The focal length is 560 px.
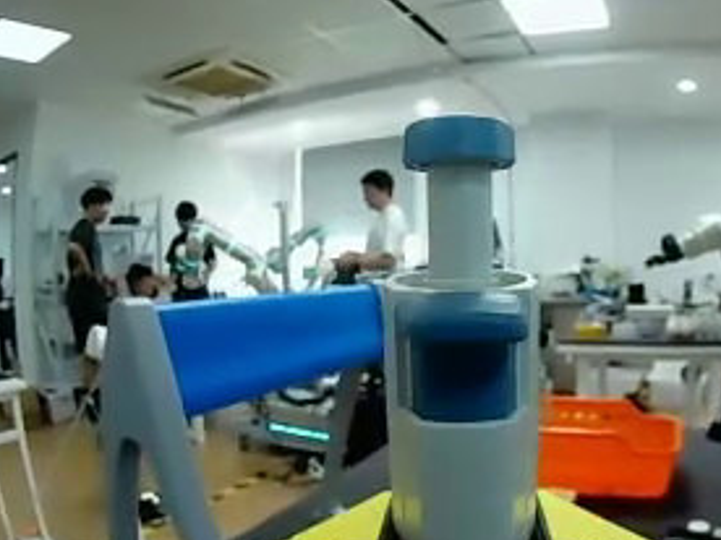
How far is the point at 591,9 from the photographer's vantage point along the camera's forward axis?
2.912 meters

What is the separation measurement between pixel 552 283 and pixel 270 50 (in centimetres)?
291.4

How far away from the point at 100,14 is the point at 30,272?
234.6 cm

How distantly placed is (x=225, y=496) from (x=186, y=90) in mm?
3350

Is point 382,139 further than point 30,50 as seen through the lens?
Yes

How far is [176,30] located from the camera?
129.60 inches

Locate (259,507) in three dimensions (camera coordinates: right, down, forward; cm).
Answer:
(-48.3, 105.2, 231.3)

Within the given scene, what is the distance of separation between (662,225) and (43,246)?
5.622 meters

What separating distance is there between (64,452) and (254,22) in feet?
9.633

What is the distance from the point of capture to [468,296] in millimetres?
91

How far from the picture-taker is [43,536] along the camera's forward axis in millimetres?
1454

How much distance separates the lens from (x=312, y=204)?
20.917 ft

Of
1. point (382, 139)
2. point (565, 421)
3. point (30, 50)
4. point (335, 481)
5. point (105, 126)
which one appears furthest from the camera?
point (382, 139)

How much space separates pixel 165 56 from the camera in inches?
146.47

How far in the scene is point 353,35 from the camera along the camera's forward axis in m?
3.601

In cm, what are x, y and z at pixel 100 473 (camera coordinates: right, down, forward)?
(-147.9, 108.2, 268.7)

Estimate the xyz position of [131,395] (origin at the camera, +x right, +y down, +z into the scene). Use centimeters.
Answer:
(-13.0, 6.8, 28.8)

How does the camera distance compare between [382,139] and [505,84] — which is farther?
[382,139]

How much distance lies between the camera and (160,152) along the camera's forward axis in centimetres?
540.1

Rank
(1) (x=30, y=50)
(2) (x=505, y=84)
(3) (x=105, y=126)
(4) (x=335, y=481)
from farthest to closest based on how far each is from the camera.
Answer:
(3) (x=105, y=126)
(2) (x=505, y=84)
(1) (x=30, y=50)
(4) (x=335, y=481)

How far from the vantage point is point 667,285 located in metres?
4.372

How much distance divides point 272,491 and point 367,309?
225.8cm

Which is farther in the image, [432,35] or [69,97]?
[69,97]
